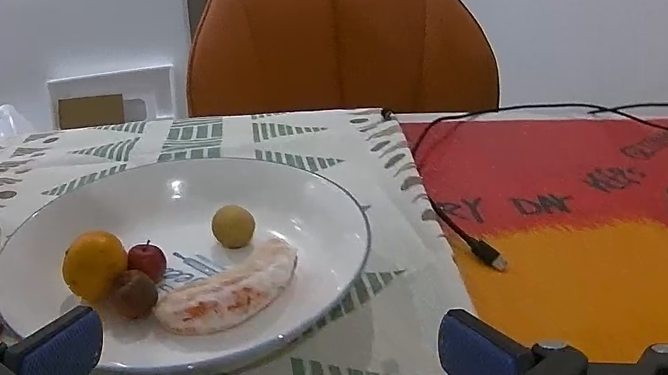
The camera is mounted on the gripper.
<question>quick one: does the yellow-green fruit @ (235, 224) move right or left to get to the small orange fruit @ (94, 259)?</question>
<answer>left</answer>
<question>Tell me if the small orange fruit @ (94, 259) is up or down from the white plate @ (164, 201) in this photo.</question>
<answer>down</answer>
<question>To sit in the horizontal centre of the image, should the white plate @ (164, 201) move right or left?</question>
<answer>right</answer>
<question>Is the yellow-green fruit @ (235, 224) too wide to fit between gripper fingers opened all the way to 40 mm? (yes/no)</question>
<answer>no</answer>
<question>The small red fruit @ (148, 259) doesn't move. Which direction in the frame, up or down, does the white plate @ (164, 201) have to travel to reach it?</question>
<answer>down</answer>
